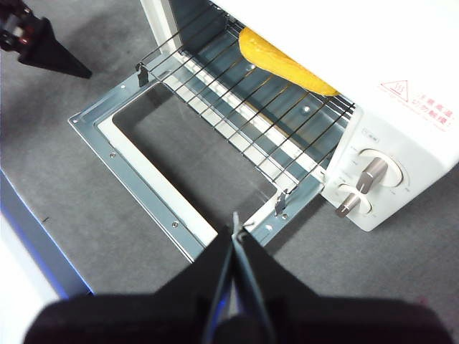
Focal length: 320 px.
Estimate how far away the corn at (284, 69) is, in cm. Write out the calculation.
Real span ~ 10.9 cm
Edge pixels: (239, 38), (319, 94)
Span in the image = sqrt((319 - 239)**2 + (94 - 38)**2) = 98 px
Depth = focal length * real span / span in the image = 320 * 10.9 / 98 = 35.6 cm
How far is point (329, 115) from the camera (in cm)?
42.3
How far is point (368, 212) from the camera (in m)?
0.314
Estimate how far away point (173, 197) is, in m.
0.375
